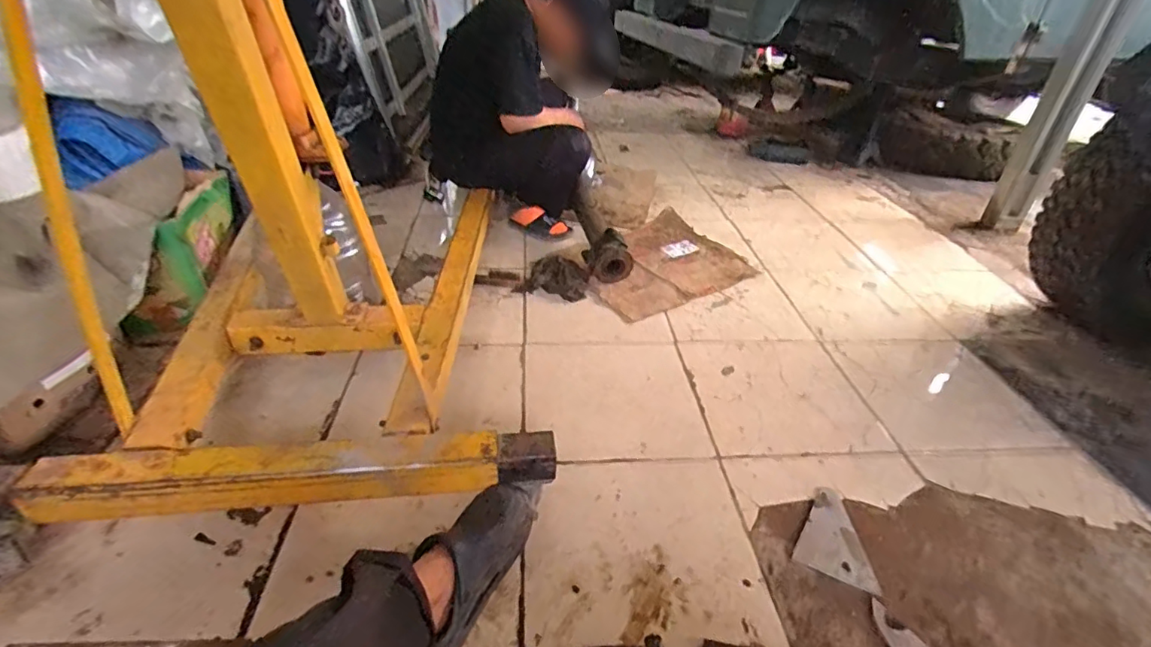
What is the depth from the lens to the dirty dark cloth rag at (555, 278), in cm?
162.7
